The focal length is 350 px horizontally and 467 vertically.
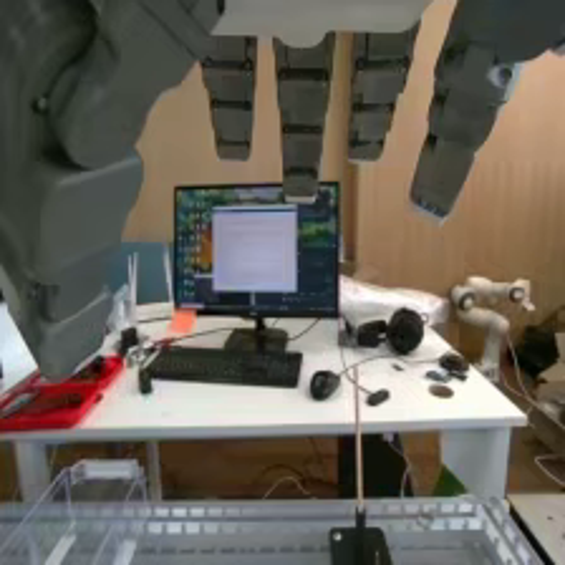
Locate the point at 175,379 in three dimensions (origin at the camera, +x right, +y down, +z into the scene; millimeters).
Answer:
(-306, 205, 953)

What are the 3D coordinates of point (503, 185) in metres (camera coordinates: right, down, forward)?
(1.727, -0.575, 2.727)

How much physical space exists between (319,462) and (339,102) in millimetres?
1997

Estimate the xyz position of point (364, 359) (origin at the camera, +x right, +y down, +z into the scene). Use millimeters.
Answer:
(236, 178, 1044)

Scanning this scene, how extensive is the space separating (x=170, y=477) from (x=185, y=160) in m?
1.770

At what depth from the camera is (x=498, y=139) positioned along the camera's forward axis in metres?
2.680

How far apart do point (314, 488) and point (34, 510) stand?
1.519 metres

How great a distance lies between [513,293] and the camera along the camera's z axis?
2501mm

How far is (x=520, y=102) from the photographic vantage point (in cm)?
265.8

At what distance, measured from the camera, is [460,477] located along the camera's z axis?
0.824 metres

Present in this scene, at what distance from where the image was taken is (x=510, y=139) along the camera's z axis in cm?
269.0

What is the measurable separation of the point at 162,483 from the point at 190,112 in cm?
200.2

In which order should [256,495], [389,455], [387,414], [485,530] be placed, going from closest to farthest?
[485,530] → [387,414] → [389,455] → [256,495]

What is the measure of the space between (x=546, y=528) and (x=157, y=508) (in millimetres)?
515

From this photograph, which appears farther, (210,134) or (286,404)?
(210,134)

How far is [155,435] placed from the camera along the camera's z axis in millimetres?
763

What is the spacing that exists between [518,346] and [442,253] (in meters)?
0.956

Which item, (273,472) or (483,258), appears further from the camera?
(483,258)

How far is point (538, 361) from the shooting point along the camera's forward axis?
273.5 centimetres

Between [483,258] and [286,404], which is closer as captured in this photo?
[286,404]

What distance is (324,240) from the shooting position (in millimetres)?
1085

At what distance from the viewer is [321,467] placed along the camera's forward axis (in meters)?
1.852

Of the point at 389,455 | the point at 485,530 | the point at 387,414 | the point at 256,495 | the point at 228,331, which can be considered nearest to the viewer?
the point at 485,530
